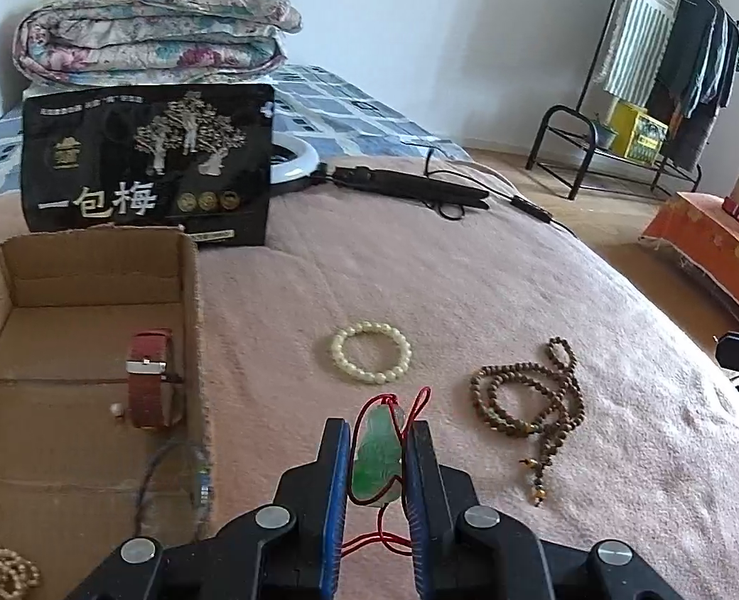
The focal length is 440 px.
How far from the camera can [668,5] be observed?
1433mm

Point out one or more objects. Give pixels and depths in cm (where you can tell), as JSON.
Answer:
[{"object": "black snack bag", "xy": [148, 167], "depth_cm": 33.4}, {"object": "brown bead necklace", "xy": [529, 400]}, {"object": "green jade pendant", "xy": [377, 460], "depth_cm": 11.6}, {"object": "red-strapped watch", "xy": [150, 377], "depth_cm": 19.7}, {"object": "open cardboard box", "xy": [192, 299], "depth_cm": 24.5}, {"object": "white bead bracelet", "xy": [370, 352]}]

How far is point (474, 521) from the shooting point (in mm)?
74

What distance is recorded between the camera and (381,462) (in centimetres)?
11.5

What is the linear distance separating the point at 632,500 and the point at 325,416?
0.230 meters

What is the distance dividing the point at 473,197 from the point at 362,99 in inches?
27.21

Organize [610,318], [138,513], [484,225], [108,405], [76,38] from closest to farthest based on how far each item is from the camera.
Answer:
[138,513], [108,405], [610,318], [484,225], [76,38]

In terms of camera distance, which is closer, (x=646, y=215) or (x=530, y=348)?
(x=530, y=348)

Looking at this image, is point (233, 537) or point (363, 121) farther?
point (363, 121)

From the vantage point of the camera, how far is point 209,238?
377mm

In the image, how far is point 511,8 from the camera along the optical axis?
5.384 ft

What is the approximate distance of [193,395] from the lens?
0.208 meters

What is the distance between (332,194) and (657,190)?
119.44 inches

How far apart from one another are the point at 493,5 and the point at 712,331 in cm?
163.0

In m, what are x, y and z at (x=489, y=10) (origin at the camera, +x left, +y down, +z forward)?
(-0.537, -1.320, 1.617)

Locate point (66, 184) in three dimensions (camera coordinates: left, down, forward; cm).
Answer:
(25.9, -10.2, 30.2)

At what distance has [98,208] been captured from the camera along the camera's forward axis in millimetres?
322

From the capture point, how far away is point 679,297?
51.57 inches
